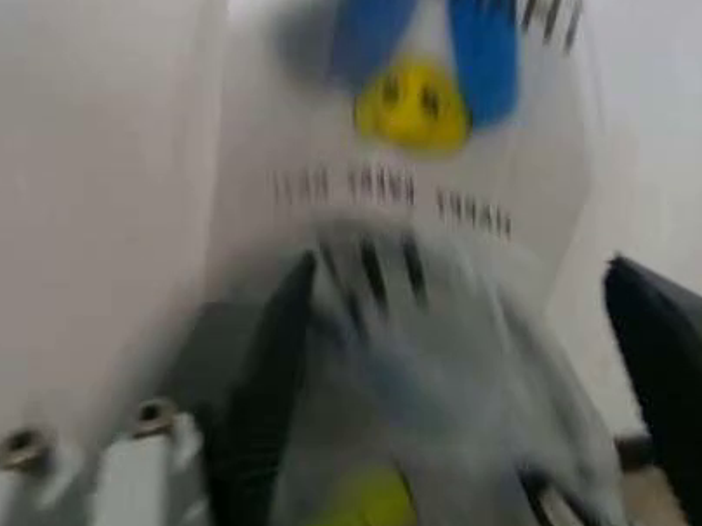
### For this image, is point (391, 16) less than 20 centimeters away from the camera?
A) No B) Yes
A) No

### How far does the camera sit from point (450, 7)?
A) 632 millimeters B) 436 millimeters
B) 436 millimeters

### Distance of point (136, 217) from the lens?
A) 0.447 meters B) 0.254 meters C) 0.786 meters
A) 0.447 meters

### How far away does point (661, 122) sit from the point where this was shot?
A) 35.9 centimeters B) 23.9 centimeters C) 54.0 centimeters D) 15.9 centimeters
C) 54.0 centimeters

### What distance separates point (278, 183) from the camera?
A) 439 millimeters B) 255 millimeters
A) 439 millimeters

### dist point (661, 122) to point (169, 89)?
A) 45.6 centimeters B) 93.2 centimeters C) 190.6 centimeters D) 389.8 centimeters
A) 45.6 centimeters

